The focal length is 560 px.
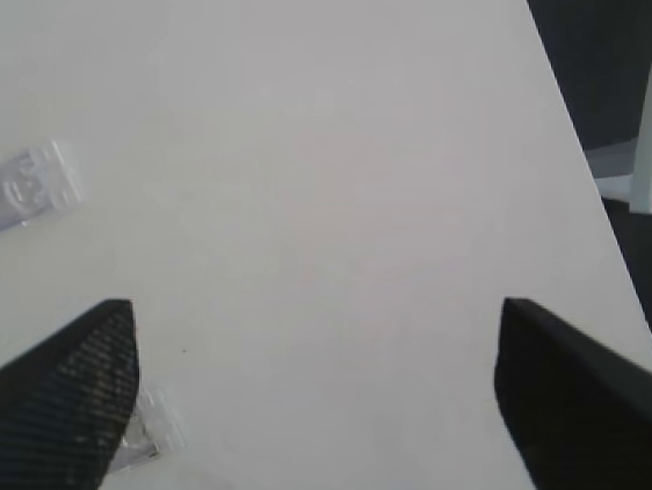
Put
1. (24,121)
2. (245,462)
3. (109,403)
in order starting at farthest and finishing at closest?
(245,462)
(24,121)
(109,403)

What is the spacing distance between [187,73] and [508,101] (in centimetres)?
17.9

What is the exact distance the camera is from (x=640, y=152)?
1.352ft

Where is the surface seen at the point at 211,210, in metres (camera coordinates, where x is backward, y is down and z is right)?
(-0.315, -0.019, -0.064)

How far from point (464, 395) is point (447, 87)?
0.577 ft

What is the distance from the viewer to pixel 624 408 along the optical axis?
7.9cm

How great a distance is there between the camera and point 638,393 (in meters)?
0.08

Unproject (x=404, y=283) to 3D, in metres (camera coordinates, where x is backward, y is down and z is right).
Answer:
(-0.326, 0.022, 0.045)

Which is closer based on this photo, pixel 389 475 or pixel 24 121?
pixel 24 121

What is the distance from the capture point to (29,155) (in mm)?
306

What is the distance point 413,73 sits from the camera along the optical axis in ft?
1.03

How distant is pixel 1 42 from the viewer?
29.9cm

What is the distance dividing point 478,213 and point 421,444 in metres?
0.14

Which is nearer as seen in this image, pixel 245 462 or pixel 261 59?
pixel 261 59

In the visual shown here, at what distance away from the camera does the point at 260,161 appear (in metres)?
0.31

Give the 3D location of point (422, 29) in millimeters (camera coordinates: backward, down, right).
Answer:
(-310, -119, 54)

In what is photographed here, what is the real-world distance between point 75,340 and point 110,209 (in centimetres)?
22.9

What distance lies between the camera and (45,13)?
29.9cm

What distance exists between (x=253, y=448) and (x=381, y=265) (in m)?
0.13

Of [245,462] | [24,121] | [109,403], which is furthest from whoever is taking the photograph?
[245,462]

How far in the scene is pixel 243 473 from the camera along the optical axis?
1.083 ft

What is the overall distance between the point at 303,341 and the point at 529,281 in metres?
0.13

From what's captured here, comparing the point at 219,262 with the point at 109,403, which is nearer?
the point at 109,403
